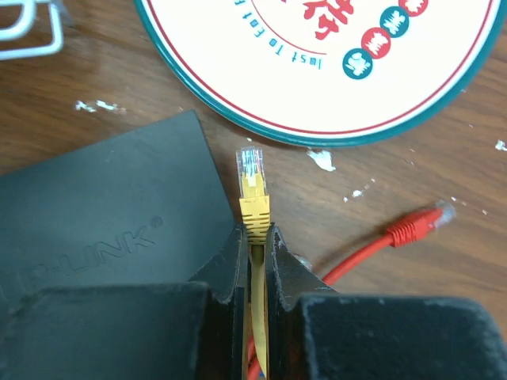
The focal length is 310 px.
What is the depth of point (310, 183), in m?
0.181
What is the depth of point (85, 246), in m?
0.147
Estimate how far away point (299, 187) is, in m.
0.181
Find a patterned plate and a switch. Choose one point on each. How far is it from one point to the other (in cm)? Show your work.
Patterned plate: at (222, 55), depth ≈ 16.2 cm
Switch: at (103, 206), depth ≈ 14.7 cm
Difference across the image ≈ 9.5 cm
Depth difference = 16.2 - 14.7 = 1.5 cm
Distance = √(difference across the image² + depth difference²) = √(9.5² + 1.5²) = 9.6 cm
